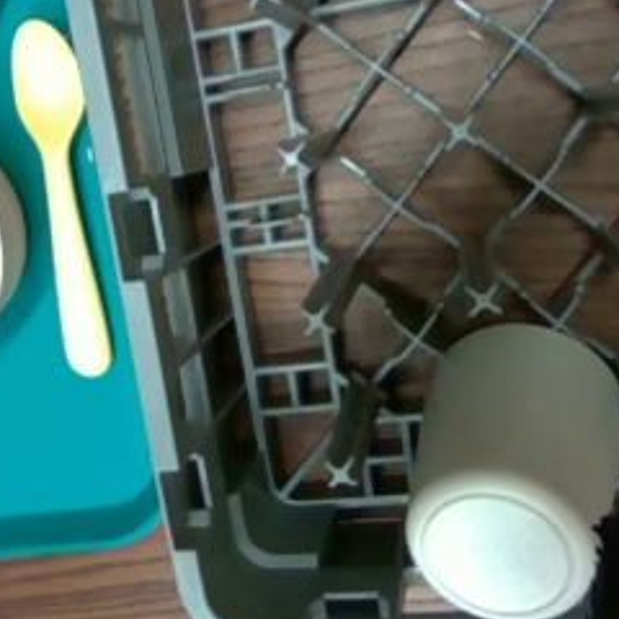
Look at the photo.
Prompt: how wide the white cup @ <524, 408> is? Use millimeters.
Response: 60

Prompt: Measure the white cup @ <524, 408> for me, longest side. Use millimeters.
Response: 104

